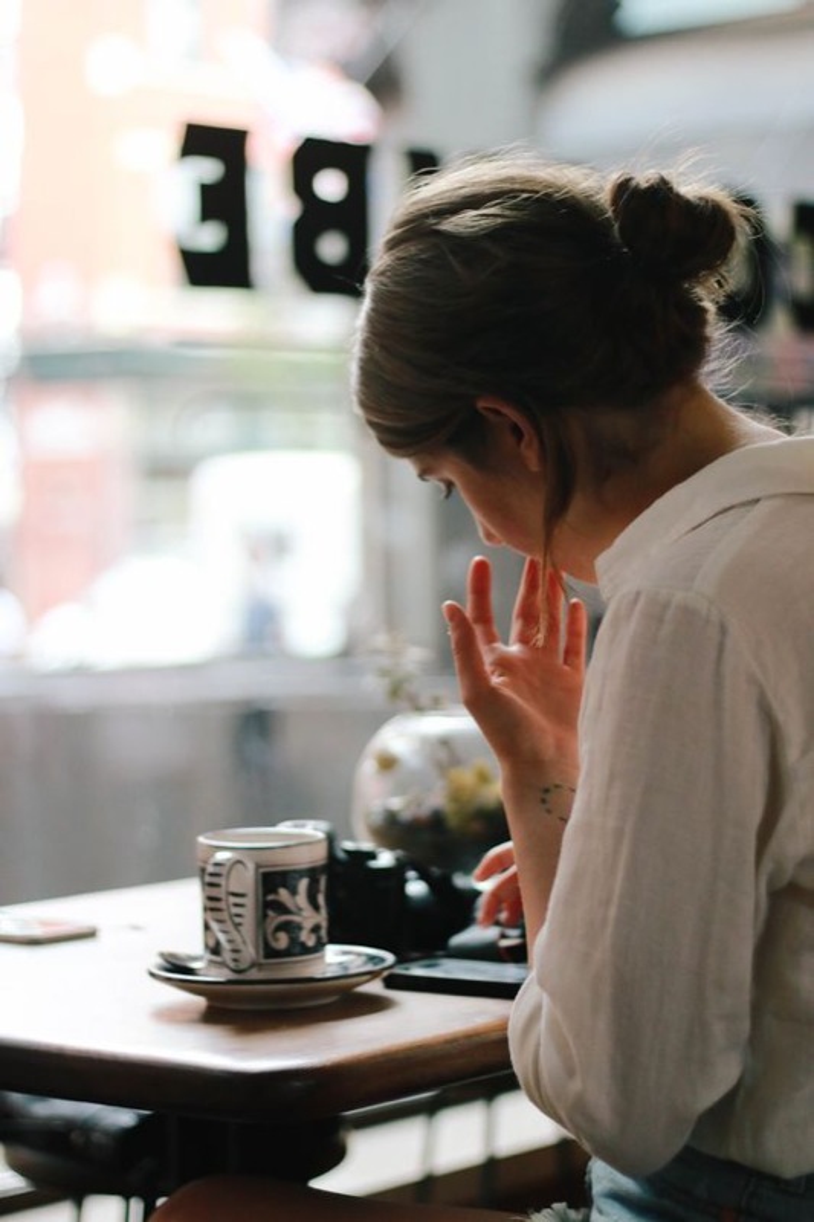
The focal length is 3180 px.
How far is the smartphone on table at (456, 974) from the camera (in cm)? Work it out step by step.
Endpoints: (390, 971), (523, 983)
Real span ≈ 8.6 cm
Span in pixels = √((523 − 390)² + (983 − 971)²) = 134 px
Depth = focal length × real span / span in pixels = 3180 × 8.6 / 134 = 204.1 cm
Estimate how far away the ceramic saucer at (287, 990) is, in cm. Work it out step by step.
Endpoints: (149, 975), (395, 966)
Real span ≈ 15.2 cm
Span in pixels = √((395 − 149)² + (975 − 966)²) = 246 px
Depth = focal length × real span / span in pixels = 3180 × 15.2 / 246 = 196.5 cm
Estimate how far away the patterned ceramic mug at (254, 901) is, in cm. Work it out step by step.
Endpoints: (262, 826), (262, 976)
Real span ≈ 9.4 cm
Span in pixels = 976 − 826 = 150 px
Depth = focal length × real span / span in pixels = 3180 × 9.4 / 150 = 199.3 cm
